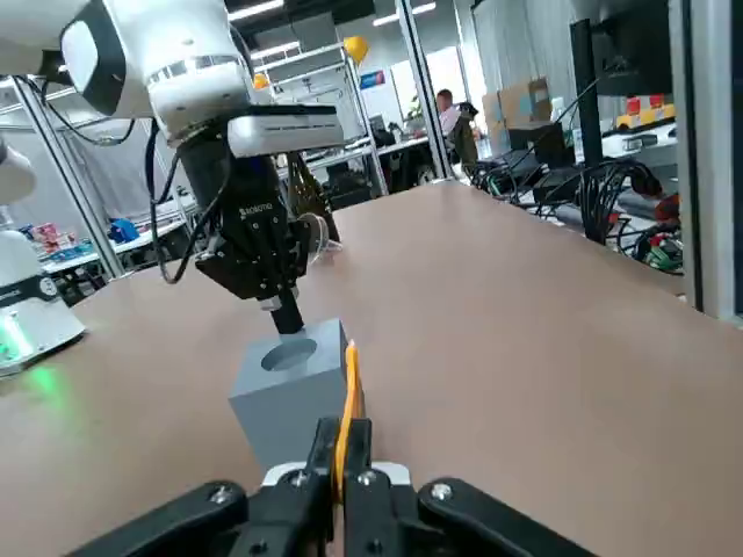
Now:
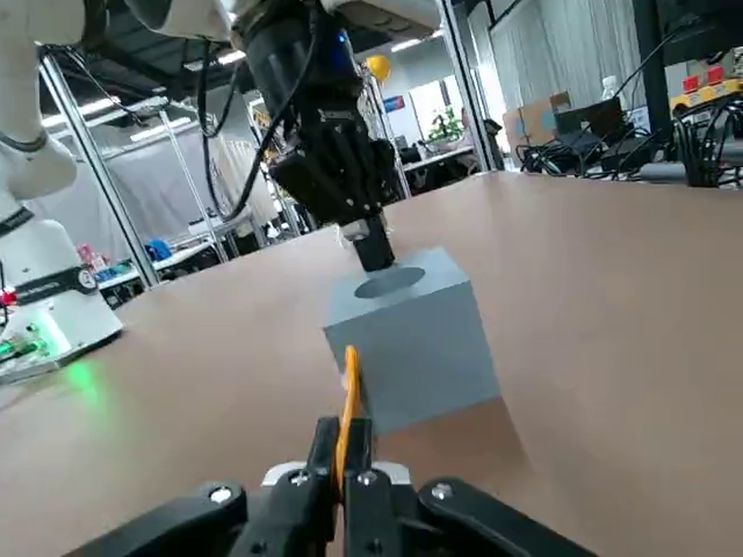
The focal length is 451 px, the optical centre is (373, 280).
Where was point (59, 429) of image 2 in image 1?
[22, 442]
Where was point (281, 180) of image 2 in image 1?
[205, 270]
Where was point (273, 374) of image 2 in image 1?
[210, 402]
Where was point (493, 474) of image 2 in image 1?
hidden
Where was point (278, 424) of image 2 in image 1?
[205, 454]
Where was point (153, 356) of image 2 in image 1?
[111, 368]
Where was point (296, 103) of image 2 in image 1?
[218, 208]
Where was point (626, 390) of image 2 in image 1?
[452, 451]
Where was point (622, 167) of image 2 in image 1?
[547, 200]
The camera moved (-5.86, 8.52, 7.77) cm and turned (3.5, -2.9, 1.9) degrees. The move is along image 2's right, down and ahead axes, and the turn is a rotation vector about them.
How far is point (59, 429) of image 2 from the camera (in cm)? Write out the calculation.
Same point in image 1: (22, 442)
Lens distortion: small
Without the rotation = (22, 442) rotated by (-3.5, 2.9, -1.9) degrees = (55, 478)
Disparity in y = 478 - 429 = 49 px
Pixels from centre = 478 - 280 = 198 px
Depth = (focal length * move down - pixels from centre * move ahead) / disparity = (451 * 8.52 - 198 * 7.77) / 49 = (3842.52 - 1538.46) / 49 = 2304.06 / 49 = 47.0 cm
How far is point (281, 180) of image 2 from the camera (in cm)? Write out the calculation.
Same point in image 1: (205, 270)
Lens distortion: small
Without the rotation = (205, 270) rotated by (-3.5, 2.9, -1.9) degrees = (231, 303)
Disparity in y = 303 - 180 = 123 px
Pixels from centre = 303 - 280 = 23 px
Depth = (focal length * move down - pixels from centre * move ahead) / disparity = (451 * 8.52 - 23 * 7.77) / 123 = (3842.52 - 178.71) / 123 = 3663.81 / 123 = 29.8 cm
